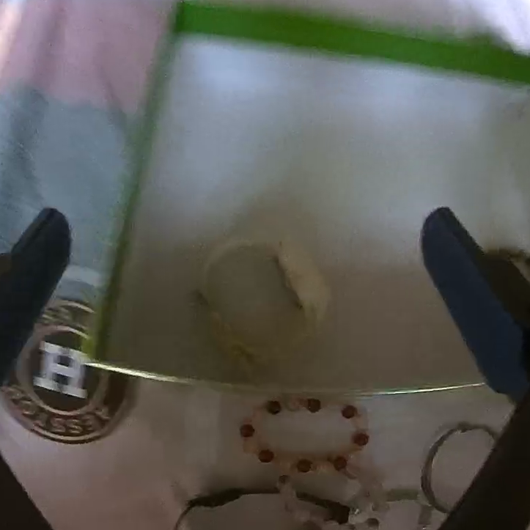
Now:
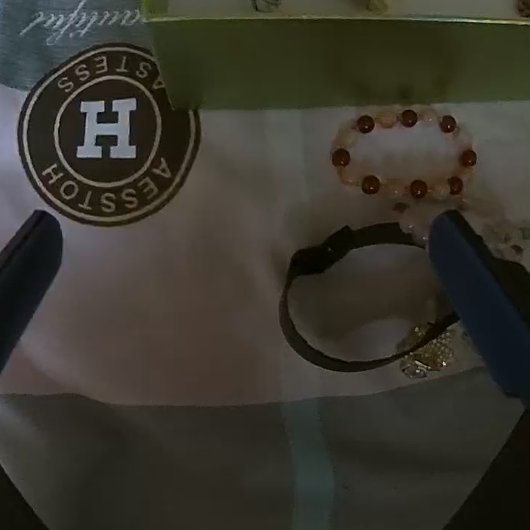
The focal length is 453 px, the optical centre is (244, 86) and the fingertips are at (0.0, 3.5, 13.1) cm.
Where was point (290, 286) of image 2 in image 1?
[187, 515]
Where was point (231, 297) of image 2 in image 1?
[141, 512]
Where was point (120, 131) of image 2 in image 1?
[73, 375]
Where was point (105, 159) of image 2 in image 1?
[59, 393]
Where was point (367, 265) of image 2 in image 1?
[251, 510]
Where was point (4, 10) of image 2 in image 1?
out of view
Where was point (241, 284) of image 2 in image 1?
[150, 504]
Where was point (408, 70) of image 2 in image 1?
[320, 372]
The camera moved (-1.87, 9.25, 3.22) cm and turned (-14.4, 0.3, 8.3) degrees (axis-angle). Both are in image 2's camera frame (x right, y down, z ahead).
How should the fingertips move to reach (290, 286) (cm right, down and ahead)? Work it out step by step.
In image 1: (187, 515)
Lens distortion: too large to triangulate
Estimated depth: about 16.2 cm
Right of the camera: about 1.8 cm
Down from the camera: about 7.8 cm
Offset = (right, down, depth) - fingertips = (1.8, 7.8, 16.2) - (0.0, 3.5, 13.1) = (1.8, 4.3, 3.1) cm
Is that point where the fingertips would close? no
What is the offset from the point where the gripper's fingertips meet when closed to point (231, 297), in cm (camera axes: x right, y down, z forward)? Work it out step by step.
In image 1: (141, 512)
Lens distortion: too large to triangulate
Estimated depth: about 16.1 cm
Right of the camera: about -0.5 cm
Down from the camera: about 8.2 cm
Offset = (right, down, depth) - fingertips = (-0.5, 8.2, 16.1) - (0.0, 3.5, 13.1) = (-0.5, 4.7, 3.0) cm
Is that point where the fingertips would close? no
